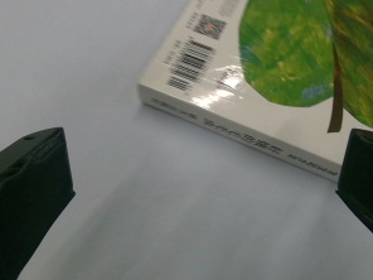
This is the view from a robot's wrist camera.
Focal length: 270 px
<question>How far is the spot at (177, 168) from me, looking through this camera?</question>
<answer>13.3 cm</answer>
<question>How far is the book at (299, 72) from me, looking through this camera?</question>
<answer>13.8 cm</answer>
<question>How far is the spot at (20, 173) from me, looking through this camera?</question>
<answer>6.2 cm</answer>
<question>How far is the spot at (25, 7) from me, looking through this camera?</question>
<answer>17.0 cm</answer>
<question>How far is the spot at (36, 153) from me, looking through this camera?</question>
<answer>6.9 cm</answer>
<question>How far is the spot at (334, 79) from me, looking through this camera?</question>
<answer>13.7 cm</answer>
